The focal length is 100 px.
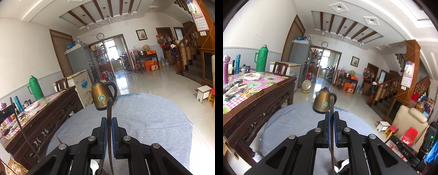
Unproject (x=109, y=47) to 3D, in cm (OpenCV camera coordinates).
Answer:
(9.0, -210.3, 465.0)

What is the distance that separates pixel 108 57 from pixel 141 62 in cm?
164.7

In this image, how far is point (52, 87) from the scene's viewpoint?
1966 millimetres

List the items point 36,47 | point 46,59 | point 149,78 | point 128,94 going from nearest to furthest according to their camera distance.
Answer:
point 128,94
point 36,47
point 46,59
point 149,78

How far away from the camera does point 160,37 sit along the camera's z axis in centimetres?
383.8

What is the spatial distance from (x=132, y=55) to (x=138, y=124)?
439.3cm

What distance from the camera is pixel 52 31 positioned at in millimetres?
2250

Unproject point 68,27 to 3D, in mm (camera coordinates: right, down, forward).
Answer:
(-1496, -2383, 2971)

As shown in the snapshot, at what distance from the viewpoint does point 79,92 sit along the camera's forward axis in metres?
1.931

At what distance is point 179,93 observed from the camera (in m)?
1.550

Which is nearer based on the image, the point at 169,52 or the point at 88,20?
the point at 88,20

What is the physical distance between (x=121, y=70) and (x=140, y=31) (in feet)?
7.898

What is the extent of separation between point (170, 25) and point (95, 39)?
4.278 meters

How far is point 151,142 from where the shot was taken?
1.026 feet

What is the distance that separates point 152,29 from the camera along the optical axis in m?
3.792

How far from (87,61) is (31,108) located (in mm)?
2540

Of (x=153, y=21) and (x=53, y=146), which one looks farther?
(x=153, y=21)

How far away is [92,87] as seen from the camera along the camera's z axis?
0.736 metres

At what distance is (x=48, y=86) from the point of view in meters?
1.847

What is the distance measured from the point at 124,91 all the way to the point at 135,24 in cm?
366.0

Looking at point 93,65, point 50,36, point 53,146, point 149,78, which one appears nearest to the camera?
point 53,146

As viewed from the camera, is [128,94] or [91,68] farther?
[91,68]

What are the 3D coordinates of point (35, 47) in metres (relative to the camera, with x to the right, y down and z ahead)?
(-1.650, -0.969, 1.573)
